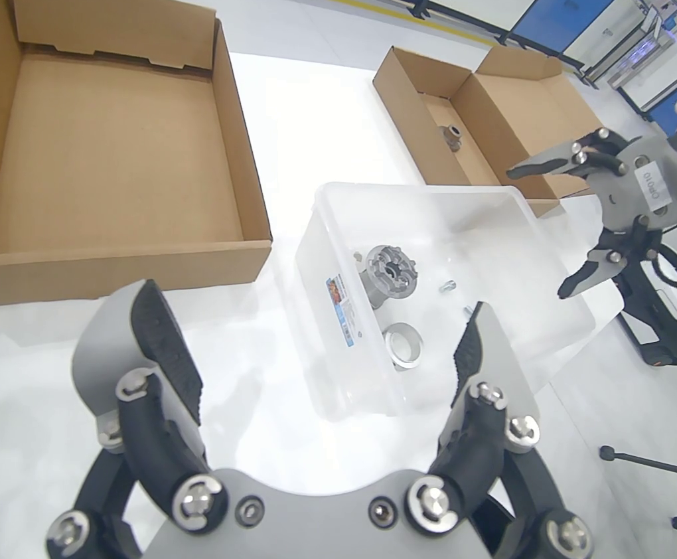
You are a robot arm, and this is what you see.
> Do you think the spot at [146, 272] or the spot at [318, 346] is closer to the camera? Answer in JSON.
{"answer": "spot at [146, 272]"}
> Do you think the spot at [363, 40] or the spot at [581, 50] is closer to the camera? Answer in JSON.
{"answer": "spot at [363, 40]"}
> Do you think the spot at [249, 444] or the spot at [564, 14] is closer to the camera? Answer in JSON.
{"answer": "spot at [249, 444]"}
